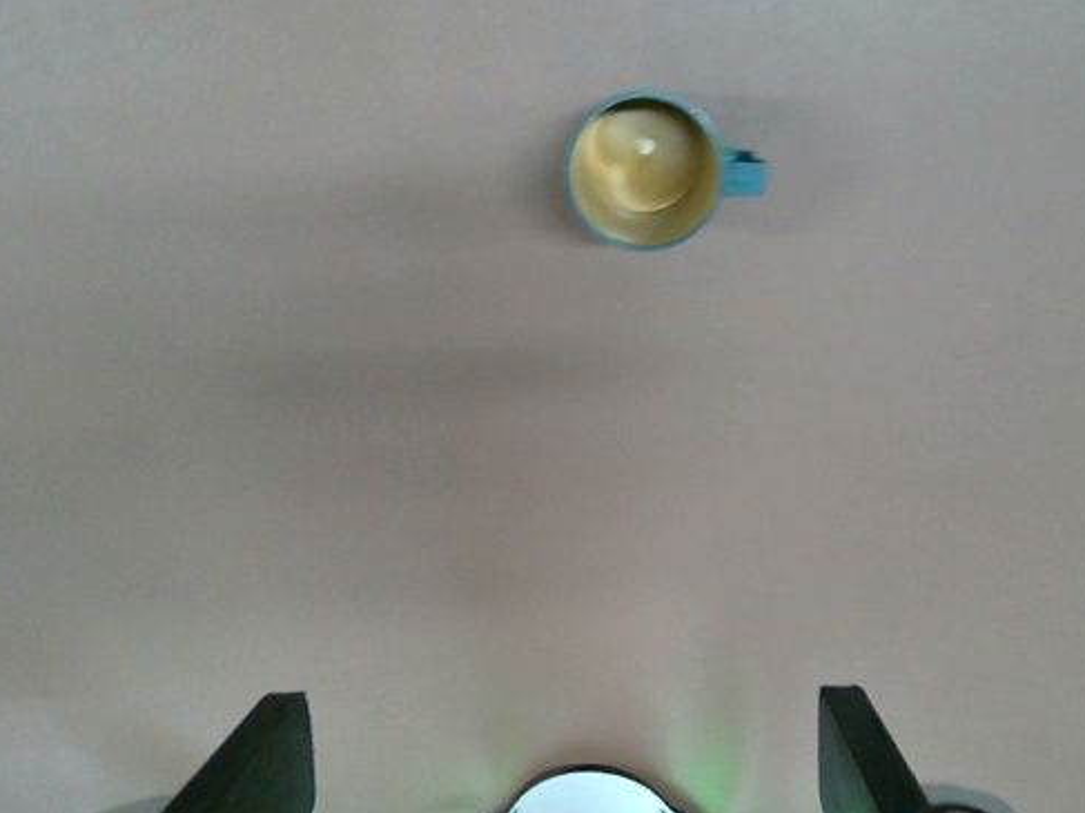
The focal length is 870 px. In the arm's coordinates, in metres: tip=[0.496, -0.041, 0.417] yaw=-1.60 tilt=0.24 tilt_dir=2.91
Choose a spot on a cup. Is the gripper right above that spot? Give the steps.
Cup: at (653, 170)
Going straight down, the gripper lands at: (630, 257)
Error right in the picture ~ 0.015 m
Error up in the picture ~ 0.056 m
Picture right, in the arm's axes = (cos(yaw), sin(yaw)) = (cos(-1.60), sin(-1.60)) = (-0.029, -1.000)
Picture up, in the arm's axes = (-sin(yaw), cos(yaw)) = (1.000, -0.029)
Move = error right * picture right + error up * picture up = 0.015 * (-0.029, -1.000) + 0.056 * (1.000, -0.029) = (0.056, -0.017) m
New position = tip + move = (0.496, -0.041) + (0.056, -0.017) = (0.552, -0.058) m
Distance to move = sqrt(0.056**2 + (-0.017)**2) = 0.059 m
Lined up (within 0.02 m)? 0.059 >= 0.02, so no
